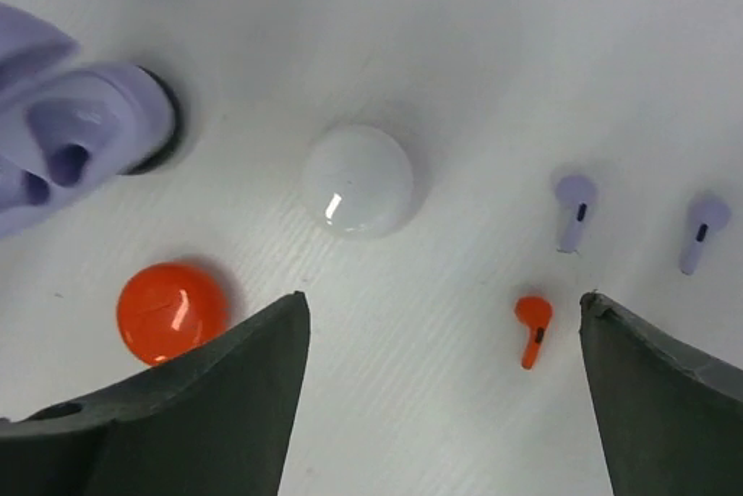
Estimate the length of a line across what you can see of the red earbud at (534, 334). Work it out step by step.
True size ≈ 3.0 cm
Edges: (534, 297), (534, 365)
Size in the image = 365 − 297 = 68 px
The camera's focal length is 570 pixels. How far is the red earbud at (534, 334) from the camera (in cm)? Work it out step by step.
Distance from the camera = focal length × true size ÷ size in the image = 570 × 3.0 ÷ 68 = 25.1 cm
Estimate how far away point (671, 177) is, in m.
0.241
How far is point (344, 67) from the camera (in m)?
0.250
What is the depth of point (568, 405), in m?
0.252
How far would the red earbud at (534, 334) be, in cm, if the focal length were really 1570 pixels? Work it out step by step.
Distance from the camera = focal length × true size ÷ size in the image = 1570 × 3.0 ÷ 68 = 69.3 cm
